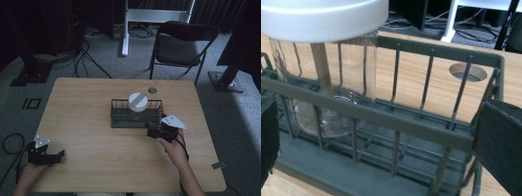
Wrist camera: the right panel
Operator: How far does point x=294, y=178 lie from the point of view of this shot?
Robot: 0.205m.
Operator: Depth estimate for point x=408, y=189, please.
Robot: 0.189m.
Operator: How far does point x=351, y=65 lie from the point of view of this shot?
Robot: 0.144m.
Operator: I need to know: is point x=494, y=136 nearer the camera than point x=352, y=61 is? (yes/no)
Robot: Yes.
